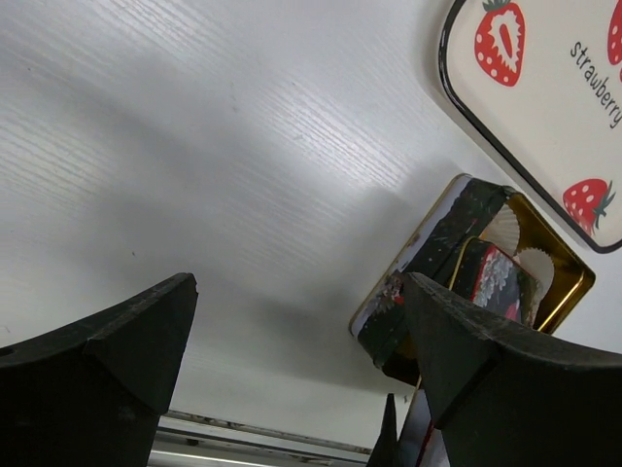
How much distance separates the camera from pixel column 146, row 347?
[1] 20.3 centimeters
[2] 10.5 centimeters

[2]

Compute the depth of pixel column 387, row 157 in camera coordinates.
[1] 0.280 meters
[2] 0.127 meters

[1]

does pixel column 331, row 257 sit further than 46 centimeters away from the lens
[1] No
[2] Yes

[1]

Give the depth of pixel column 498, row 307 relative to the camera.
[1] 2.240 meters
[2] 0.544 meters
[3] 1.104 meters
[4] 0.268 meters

[4]

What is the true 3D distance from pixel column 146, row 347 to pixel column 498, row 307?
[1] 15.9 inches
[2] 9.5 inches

[2]

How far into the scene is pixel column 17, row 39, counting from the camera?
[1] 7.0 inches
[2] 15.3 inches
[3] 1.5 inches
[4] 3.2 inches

[1]

